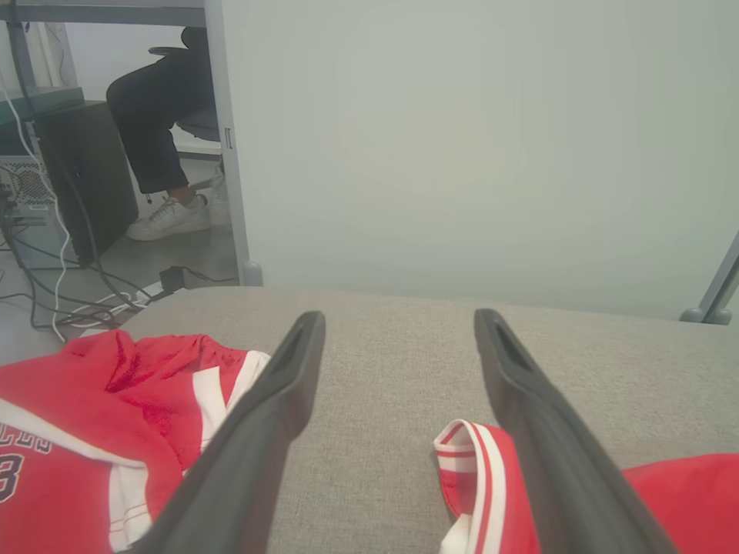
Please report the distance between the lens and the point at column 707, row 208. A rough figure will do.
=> approx. 64 centimetres
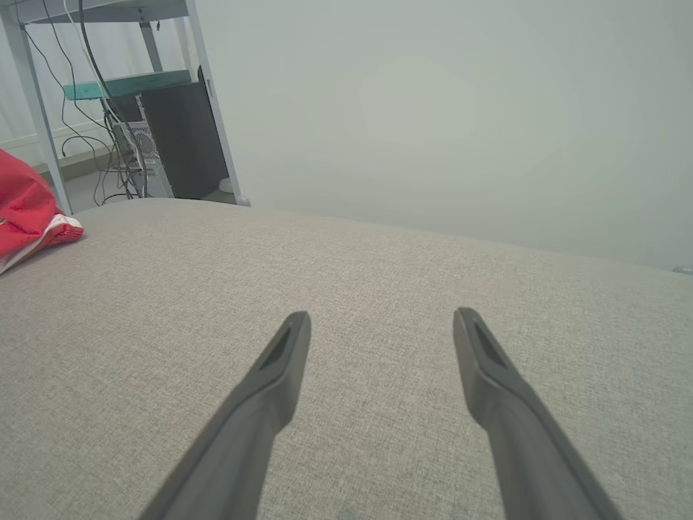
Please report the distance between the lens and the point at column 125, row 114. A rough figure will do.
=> approx. 147 centimetres
